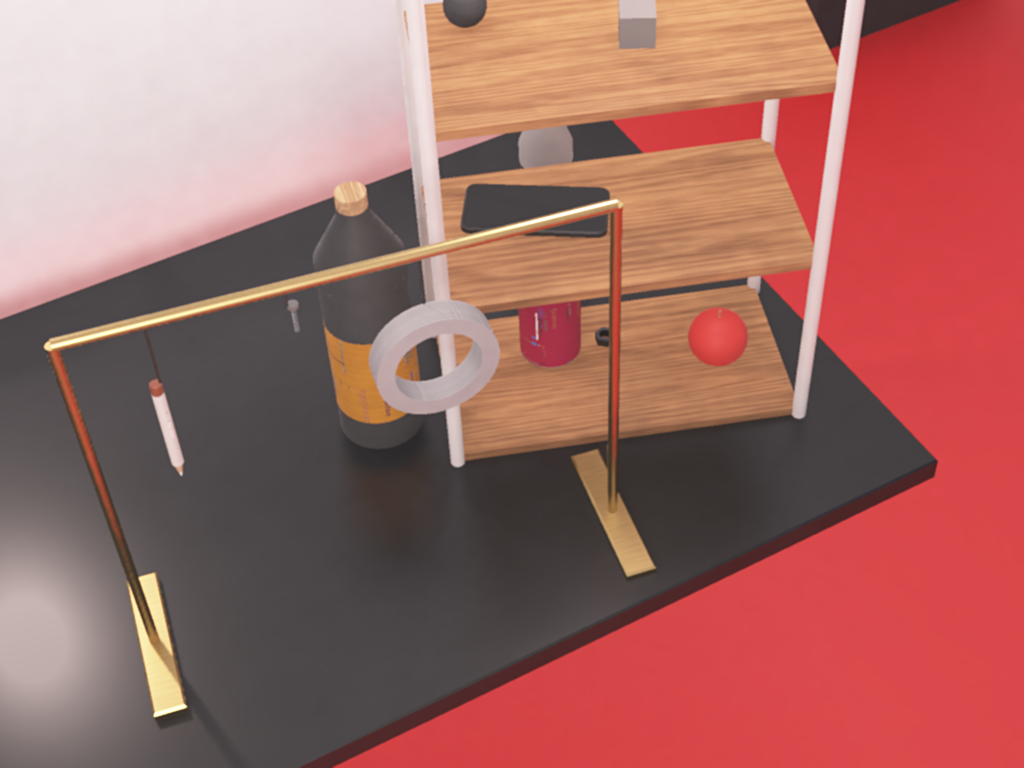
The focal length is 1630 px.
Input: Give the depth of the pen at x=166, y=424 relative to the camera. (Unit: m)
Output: 1.32m.
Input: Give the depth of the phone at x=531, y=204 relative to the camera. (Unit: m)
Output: 1.60m.
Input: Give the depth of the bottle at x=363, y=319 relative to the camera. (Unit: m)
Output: 1.55m.
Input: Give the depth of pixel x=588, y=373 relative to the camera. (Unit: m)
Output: 1.74m.
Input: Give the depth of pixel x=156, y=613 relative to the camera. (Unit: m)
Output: 1.54m.
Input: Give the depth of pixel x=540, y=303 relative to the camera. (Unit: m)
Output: 1.53m.
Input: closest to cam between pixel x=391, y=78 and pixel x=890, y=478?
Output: Pixel x=890, y=478.
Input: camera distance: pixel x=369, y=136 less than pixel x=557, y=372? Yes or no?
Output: No.
